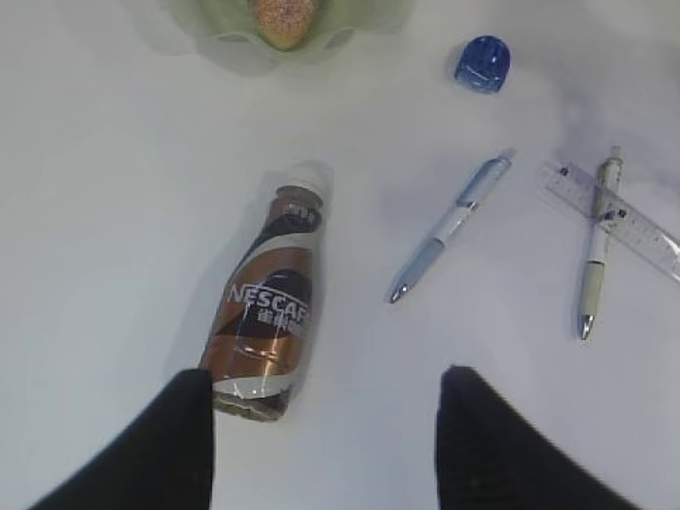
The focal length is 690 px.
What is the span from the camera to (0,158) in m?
0.478

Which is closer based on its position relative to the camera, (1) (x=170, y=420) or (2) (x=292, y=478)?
(1) (x=170, y=420)

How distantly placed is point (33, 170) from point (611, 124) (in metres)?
0.424

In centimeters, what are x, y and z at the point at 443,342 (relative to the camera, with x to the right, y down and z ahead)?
(6.9, 5.8, 46.9)

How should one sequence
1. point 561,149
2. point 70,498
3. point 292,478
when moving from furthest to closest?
point 561,149 > point 292,478 > point 70,498

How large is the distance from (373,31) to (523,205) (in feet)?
0.583

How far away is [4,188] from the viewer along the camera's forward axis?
47.2 centimetres

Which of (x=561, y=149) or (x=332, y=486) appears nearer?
(x=332, y=486)

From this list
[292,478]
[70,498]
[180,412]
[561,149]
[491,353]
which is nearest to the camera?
[70,498]

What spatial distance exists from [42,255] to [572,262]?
14.37 inches

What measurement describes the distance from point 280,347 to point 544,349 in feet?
0.611

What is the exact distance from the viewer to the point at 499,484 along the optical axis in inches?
3.49

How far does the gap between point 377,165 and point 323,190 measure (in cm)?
4.4

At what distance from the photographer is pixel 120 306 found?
456mm

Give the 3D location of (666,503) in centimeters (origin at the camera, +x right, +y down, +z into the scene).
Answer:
(20.5, 15.6, 45.2)

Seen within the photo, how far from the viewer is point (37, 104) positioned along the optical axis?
0.492 metres

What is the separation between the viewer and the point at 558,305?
0.484 m

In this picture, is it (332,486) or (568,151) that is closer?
(332,486)

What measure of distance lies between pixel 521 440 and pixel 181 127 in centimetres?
44.3

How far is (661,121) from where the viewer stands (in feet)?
1.752

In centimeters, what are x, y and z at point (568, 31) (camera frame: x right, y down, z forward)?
(18.0, -17.6, 55.1)

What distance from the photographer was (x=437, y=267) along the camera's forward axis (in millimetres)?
484

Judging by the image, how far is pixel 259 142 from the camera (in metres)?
0.499
